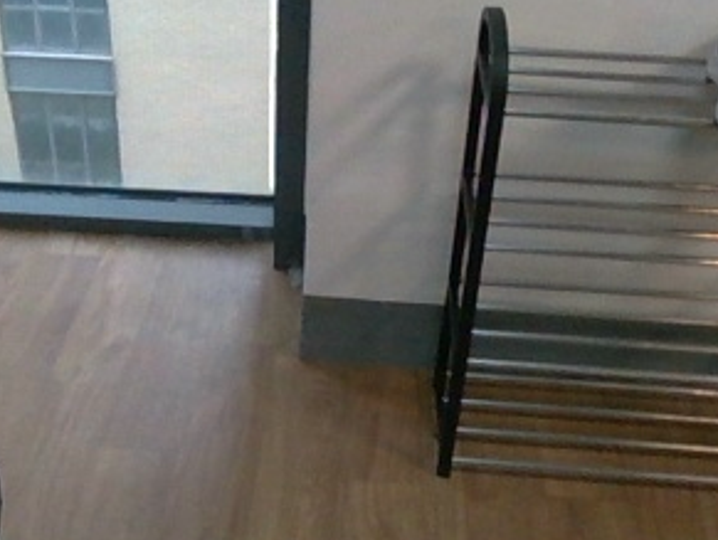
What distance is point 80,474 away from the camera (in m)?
1.132

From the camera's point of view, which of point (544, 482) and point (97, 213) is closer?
point (544, 482)

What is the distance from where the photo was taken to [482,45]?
1032 mm

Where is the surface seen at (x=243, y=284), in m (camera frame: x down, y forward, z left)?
(0.022, 1.483, 0.176)

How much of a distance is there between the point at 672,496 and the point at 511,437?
0.192 m

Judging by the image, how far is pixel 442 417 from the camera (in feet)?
3.776

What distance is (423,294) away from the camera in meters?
1.312

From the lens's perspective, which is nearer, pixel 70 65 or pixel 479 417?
pixel 479 417

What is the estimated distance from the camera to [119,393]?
1258mm

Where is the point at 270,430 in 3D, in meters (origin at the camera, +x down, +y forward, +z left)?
(0.197, 1.209, 0.110)

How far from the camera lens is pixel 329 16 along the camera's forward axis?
1.125 m

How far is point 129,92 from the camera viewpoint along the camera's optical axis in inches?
66.86

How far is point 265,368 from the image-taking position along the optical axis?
1.309 metres

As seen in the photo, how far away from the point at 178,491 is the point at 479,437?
0.369 m

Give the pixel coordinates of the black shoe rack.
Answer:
(672,279)

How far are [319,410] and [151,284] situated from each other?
14.99 inches

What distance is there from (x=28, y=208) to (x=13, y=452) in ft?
2.110
